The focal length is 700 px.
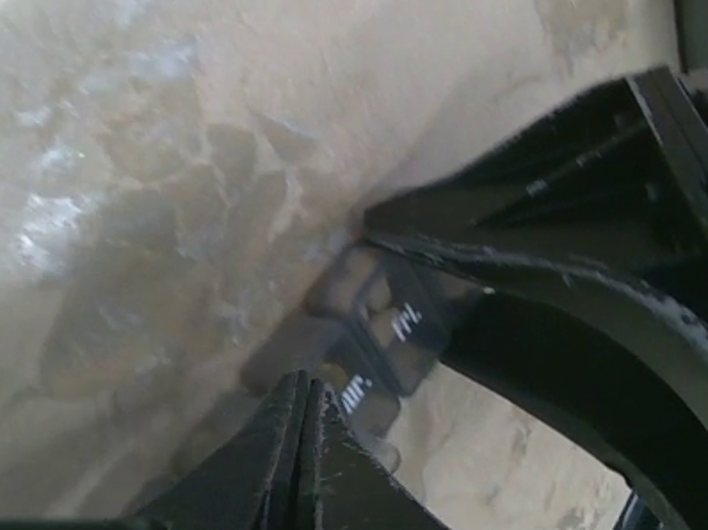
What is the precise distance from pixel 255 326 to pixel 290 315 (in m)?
0.01

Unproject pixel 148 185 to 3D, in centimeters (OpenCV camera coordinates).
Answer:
(-4.9, -1.9, 16.4)

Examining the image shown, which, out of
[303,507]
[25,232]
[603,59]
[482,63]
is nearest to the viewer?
[303,507]

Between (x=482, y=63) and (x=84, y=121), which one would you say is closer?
(x=84, y=121)

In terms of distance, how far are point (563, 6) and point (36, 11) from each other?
21.4 centimetres

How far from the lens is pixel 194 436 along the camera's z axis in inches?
7.00

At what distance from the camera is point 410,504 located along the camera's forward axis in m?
0.08

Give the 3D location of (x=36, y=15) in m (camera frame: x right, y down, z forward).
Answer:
(-0.067, -0.052, 0.144)

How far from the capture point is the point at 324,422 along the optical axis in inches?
4.42

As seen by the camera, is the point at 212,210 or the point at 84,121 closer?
the point at 84,121

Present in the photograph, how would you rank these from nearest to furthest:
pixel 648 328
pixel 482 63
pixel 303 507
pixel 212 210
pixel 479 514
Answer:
pixel 303 507
pixel 648 328
pixel 212 210
pixel 482 63
pixel 479 514

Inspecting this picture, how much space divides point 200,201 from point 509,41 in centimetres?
14.6

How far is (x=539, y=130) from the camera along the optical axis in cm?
18.2

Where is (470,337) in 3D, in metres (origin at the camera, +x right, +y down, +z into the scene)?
(0.035, 0.022, 0.211)

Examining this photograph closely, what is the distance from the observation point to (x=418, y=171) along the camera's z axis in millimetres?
231

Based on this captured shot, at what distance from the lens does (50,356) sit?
5.95 inches

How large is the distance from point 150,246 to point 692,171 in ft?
0.39

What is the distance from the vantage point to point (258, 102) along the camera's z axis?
0.606ft

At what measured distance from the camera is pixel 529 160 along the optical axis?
0.18 metres

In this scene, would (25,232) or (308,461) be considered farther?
(25,232)

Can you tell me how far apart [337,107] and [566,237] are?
8.0 centimetres

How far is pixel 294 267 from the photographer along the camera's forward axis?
0.20m

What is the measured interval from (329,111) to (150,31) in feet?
0.19
